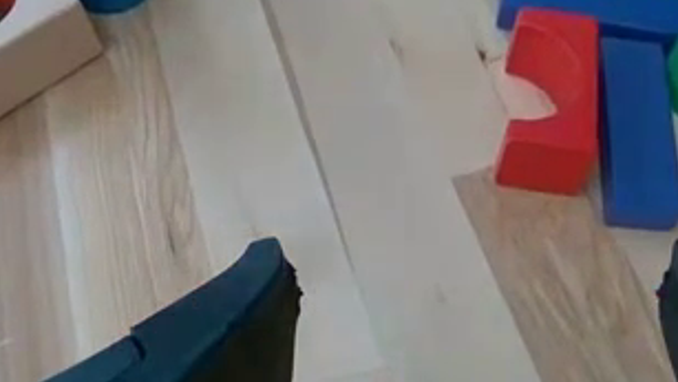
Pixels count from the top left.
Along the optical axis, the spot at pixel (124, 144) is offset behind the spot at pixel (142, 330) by 18.6 cm.
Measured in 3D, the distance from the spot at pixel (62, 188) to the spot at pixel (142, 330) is 19.3 cm.
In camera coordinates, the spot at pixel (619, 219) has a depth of 23.6 cm.
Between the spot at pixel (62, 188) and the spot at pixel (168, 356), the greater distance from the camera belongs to the spot at pixel (62, 188).
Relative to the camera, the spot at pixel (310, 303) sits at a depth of 23.3 cm.
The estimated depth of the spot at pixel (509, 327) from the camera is 22.6 cm.
